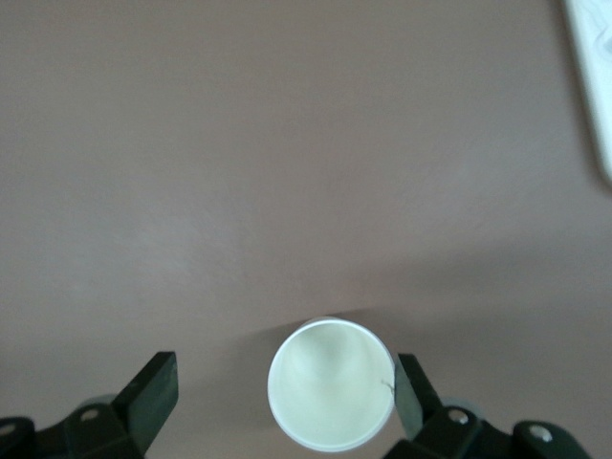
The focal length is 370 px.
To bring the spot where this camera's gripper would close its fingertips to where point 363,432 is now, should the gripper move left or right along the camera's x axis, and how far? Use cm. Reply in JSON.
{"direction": "right", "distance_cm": 4.3}

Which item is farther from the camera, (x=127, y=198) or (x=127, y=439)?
(x=127, y=198)

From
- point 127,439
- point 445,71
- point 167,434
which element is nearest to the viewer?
point 127,439

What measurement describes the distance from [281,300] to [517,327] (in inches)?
7.85

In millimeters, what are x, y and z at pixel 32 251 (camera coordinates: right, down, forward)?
(-235, 16, 313)

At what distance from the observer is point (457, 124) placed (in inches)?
12.60

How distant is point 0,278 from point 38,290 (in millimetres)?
34

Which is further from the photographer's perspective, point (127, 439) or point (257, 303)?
point (257, 303)

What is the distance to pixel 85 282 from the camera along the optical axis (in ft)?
1.02

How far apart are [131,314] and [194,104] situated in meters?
0.19

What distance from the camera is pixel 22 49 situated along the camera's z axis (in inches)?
12.76

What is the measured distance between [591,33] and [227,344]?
41.3 cm

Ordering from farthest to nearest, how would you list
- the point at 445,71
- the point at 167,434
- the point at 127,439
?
the point at 445,71, the point at 167,434, the point at 127,439

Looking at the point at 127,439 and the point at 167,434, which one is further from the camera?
the point at 167,434

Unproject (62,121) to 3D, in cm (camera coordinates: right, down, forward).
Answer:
(-21.5, -9.7, 32.0)

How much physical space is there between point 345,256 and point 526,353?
0.562 ft

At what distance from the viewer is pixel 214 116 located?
320mm

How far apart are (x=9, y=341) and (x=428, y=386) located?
0.35m

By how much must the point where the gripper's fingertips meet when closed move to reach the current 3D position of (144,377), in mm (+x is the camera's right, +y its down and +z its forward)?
(-47, -12, -37)

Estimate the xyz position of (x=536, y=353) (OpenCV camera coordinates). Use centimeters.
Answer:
(19.1, 10.0, 30.7)

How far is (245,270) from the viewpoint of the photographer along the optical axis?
12.28 inches

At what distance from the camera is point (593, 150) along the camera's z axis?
0.32 meters

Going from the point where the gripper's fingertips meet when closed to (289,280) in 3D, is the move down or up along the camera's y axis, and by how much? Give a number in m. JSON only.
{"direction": "up", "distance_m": 0.023}

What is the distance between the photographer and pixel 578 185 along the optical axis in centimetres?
31.7

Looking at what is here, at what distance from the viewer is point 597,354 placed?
12.09 inches

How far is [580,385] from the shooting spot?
1.002 feet

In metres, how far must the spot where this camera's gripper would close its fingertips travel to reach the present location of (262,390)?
0.16
